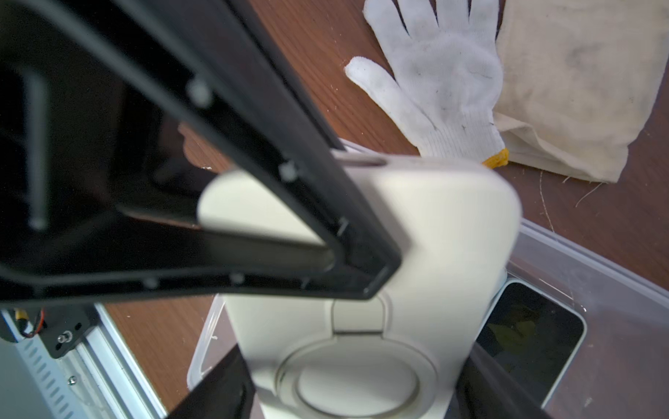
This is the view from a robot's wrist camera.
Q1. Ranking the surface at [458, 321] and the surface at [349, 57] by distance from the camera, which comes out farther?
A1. The surface at [349, 57]

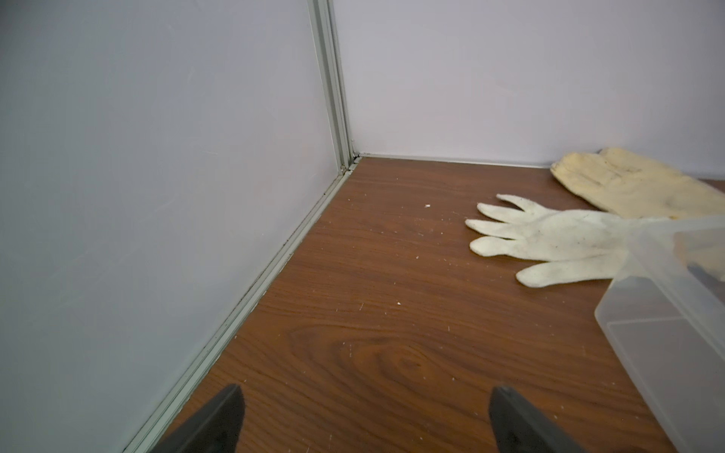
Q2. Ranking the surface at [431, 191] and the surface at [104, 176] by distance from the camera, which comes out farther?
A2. The surface at [431, 191]

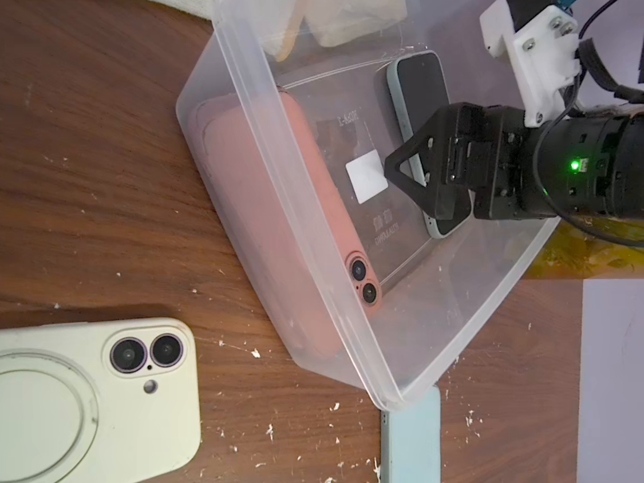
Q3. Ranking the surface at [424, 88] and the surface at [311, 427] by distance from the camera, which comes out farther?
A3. The surface at [424, 88]

